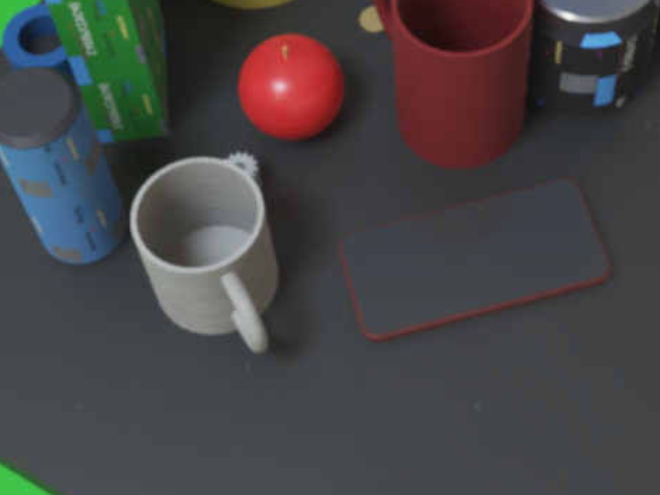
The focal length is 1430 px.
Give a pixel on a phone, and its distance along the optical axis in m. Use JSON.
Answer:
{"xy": [473, 259], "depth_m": 0.829}

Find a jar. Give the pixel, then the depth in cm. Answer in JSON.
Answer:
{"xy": [590, 14], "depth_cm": 80.1}

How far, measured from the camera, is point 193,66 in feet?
3.026

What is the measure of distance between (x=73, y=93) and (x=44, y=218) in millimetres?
88

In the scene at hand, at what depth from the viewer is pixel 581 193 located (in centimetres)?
84.6

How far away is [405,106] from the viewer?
844mm

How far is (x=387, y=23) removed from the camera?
0.879 meters

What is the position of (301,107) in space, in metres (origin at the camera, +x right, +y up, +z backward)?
(-0.017, 0.083, -0.845)

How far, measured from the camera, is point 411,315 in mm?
814

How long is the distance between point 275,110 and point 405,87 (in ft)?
0.262

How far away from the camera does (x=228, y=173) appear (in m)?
0.799

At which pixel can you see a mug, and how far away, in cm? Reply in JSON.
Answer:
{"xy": [203, 234], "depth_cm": 85.5}

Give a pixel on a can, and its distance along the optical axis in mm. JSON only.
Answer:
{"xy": [55, 163], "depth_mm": 759}

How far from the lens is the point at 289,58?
0.846 meters

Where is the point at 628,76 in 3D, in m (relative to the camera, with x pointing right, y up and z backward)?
(0.178, 0.102, -0.851)

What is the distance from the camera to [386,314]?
81.6cm
